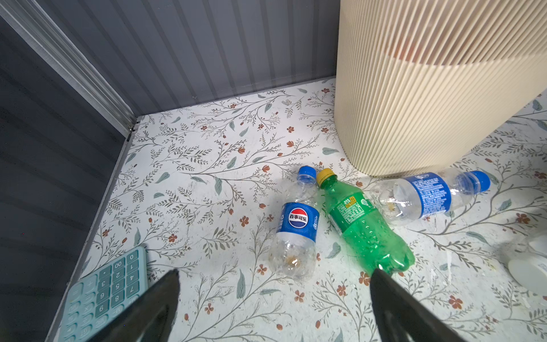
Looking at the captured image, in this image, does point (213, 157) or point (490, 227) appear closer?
point (490, 227)

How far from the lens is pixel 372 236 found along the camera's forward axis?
9.38 inches

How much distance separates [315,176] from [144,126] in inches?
18.22

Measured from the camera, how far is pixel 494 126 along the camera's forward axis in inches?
9.73

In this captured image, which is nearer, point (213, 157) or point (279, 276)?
point (279, 276)

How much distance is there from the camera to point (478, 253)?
26.1 cm

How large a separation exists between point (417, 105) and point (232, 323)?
33.6 cm

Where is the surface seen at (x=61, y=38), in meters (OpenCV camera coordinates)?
(-0.437, -0.256, 0.396)

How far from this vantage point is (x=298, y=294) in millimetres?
266

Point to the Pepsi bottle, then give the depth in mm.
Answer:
[295, 228], 254 mm

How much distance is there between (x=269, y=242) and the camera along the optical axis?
1.008ft

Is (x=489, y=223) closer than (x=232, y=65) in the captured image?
Yes

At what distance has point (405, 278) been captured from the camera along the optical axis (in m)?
0.258

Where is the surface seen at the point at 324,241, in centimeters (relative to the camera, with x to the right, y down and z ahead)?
(7.8, 10.2, 29.7)

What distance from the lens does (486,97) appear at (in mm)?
194

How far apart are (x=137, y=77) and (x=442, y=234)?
0.693 metres

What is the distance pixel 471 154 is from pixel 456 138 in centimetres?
14.0

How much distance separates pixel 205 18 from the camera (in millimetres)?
406
